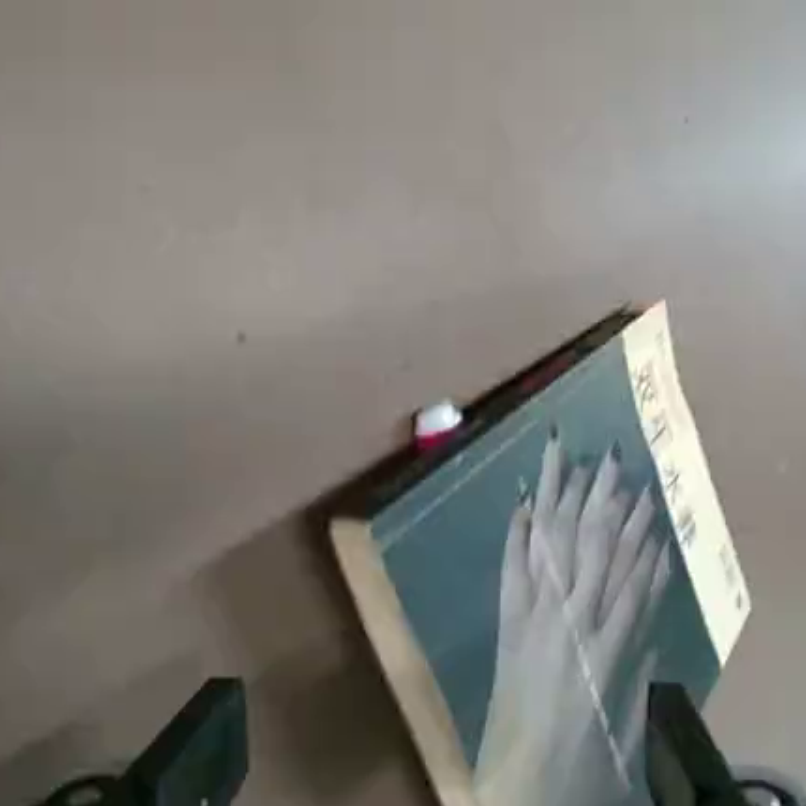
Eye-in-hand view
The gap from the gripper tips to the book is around 0.08 m.
